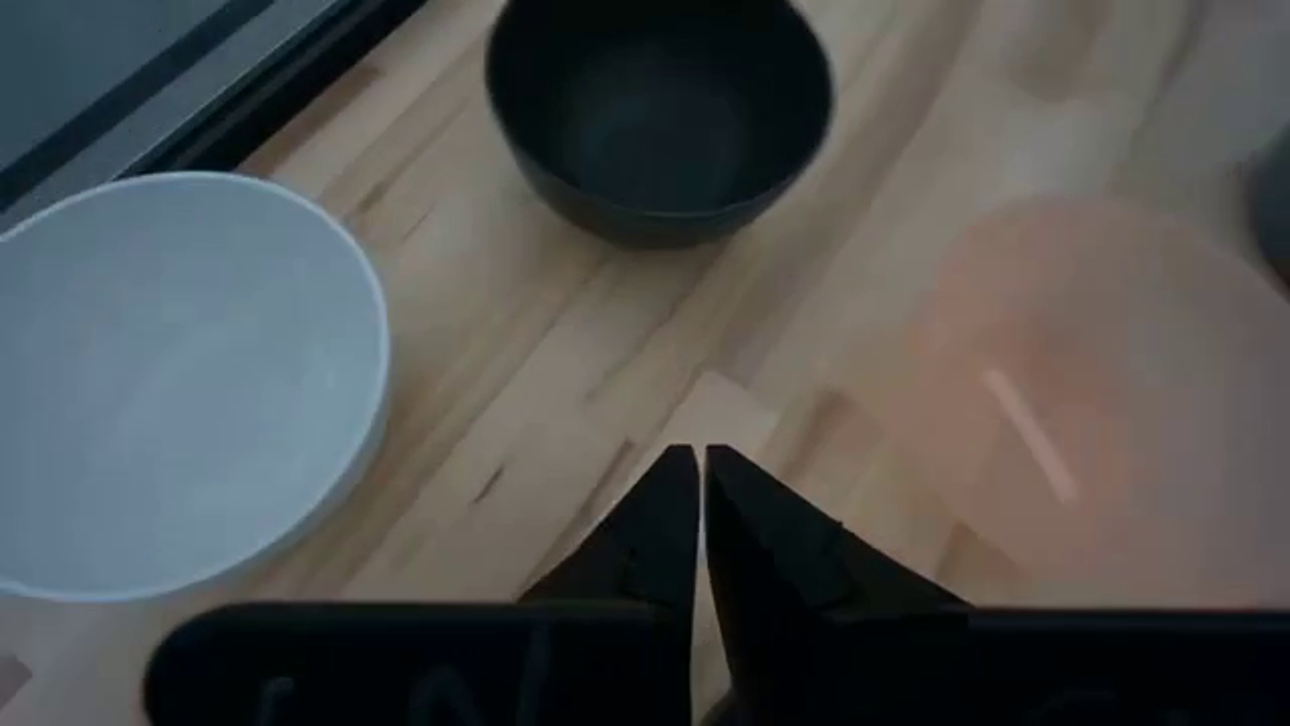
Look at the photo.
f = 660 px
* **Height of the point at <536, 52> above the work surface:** 4.9cm
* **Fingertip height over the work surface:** 18.0cm
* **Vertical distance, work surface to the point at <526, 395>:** 0.0cm
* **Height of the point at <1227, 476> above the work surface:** 3.0cm
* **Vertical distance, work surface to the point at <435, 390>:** 0.0cm
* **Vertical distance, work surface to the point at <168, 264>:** 3.9cm
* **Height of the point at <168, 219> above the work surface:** 5.8cm
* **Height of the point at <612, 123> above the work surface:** 1.8cm
